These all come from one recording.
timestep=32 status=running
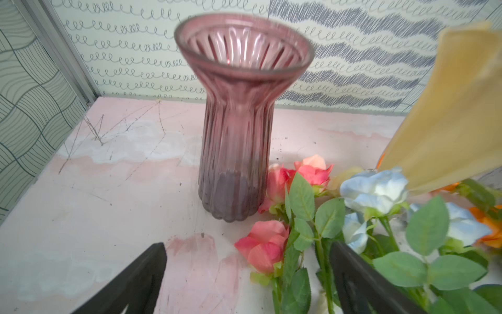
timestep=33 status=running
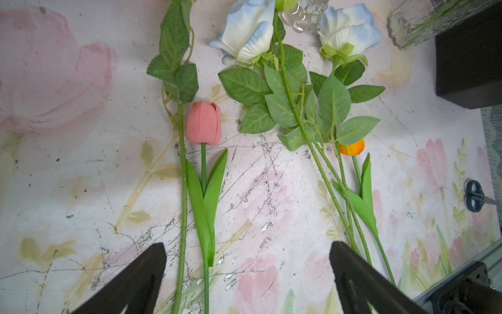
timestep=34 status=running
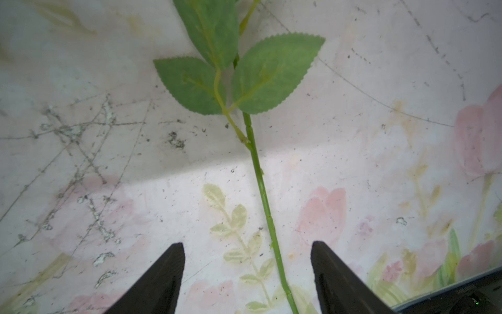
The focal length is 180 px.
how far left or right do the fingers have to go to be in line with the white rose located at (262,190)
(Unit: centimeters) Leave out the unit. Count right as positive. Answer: 1.3
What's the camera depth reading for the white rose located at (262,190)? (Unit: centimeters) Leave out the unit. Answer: 15.4
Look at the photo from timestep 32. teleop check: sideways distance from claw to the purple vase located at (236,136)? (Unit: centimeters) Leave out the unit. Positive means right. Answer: -1.0
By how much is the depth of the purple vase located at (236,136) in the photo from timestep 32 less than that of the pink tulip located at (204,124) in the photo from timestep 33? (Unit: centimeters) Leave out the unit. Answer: 2.5
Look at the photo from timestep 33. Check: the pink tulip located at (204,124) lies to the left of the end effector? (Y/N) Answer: Y
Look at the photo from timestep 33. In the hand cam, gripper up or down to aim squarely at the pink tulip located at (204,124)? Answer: up
